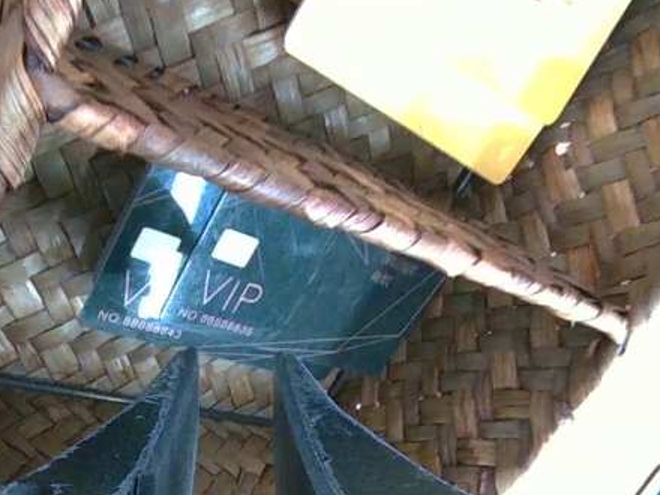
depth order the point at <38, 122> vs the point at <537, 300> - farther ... the point at <537, 300>
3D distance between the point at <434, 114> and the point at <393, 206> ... 0.05 m
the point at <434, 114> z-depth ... 0.17 m
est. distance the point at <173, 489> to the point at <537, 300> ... 0.09 m
